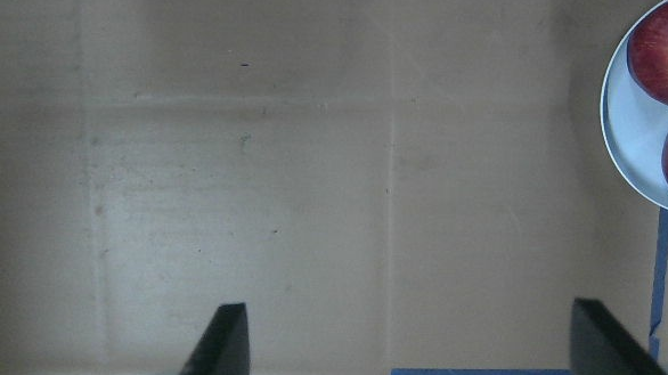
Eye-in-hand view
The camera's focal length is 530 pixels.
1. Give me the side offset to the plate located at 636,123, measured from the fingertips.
0.202 m to the right
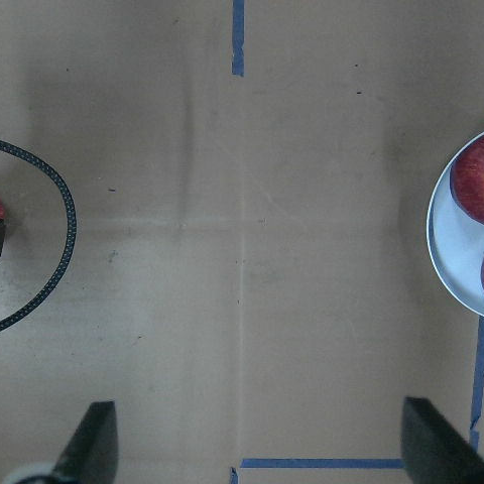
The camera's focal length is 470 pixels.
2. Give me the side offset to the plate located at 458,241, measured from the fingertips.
0.200 m to the right
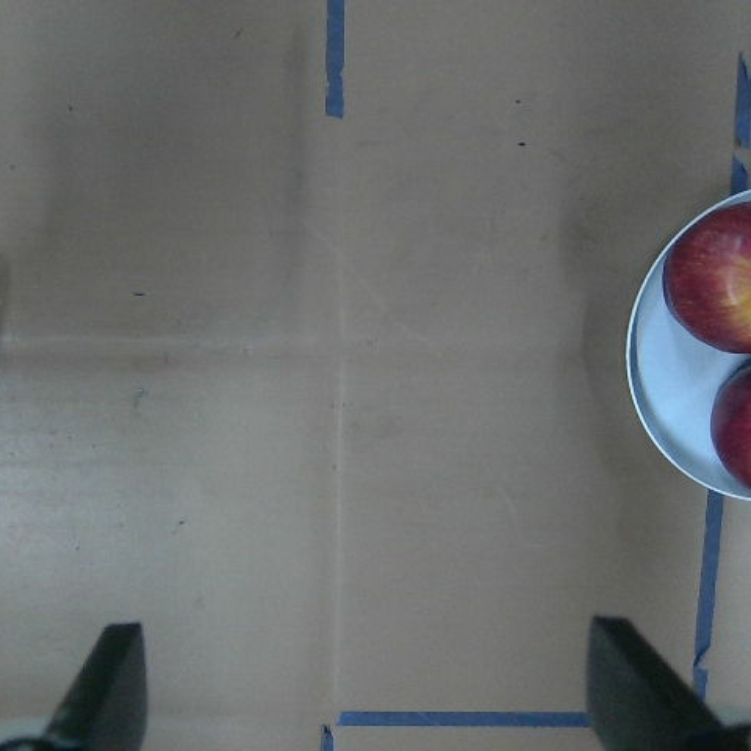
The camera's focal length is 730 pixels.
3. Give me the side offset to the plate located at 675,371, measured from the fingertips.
0.200 m to the right
